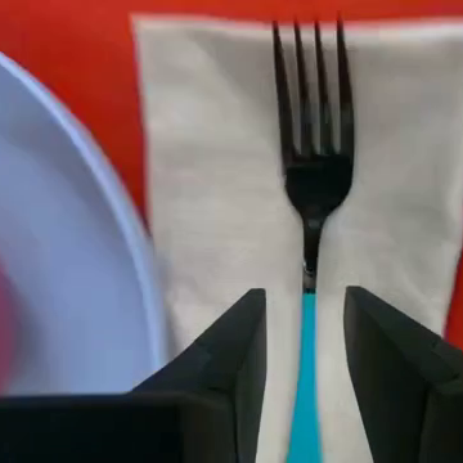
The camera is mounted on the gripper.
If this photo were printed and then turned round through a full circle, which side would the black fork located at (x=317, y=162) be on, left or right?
right

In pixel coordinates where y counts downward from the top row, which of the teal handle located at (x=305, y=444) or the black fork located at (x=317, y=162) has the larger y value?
the teal handle

